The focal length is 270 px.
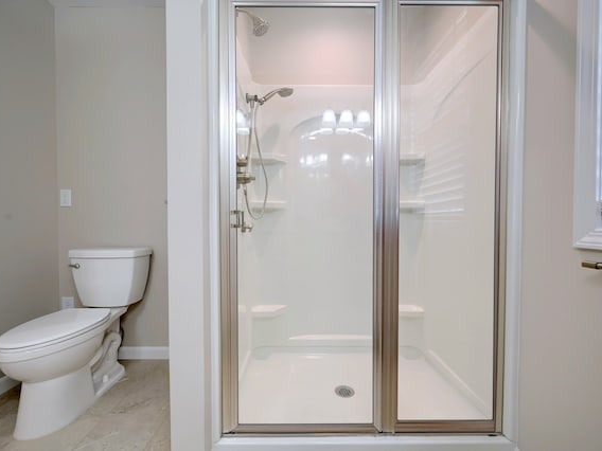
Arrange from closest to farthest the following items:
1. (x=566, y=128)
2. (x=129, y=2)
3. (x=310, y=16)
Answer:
(x=566, y=128) → (x=310, y=16) → (x=129, y=2)

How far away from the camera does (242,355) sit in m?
1.28

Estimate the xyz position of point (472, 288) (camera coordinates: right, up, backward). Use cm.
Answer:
(82, -30, -132)

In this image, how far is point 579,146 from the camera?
2.61 feet

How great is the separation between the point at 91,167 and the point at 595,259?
8.29 ft

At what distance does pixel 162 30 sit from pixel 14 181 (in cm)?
131

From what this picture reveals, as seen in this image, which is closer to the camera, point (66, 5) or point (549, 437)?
point (549, 437)

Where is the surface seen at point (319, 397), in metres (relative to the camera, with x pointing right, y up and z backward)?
(0.09, -0.85, -1.35)

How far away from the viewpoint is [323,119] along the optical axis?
1.89 meters

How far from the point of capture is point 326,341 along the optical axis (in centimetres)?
180

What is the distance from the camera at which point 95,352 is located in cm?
142

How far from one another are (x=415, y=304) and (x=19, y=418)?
1911 millimetres

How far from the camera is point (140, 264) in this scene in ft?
5.58

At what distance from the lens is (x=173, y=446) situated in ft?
3.19

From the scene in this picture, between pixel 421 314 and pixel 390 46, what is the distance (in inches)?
50.4

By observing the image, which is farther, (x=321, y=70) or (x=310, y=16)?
(x=321, y=70)

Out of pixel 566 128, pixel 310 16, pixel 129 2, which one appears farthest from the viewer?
pixel 129 2

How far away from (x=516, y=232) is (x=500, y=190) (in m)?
0.18

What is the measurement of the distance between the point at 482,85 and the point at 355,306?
136cm

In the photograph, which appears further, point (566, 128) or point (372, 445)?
point (372, 445)

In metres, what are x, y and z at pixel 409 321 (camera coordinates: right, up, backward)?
(0.54, -0.48, -1.37)

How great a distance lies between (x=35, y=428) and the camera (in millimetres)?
1192

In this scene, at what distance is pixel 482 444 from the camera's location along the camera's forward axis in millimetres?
1087
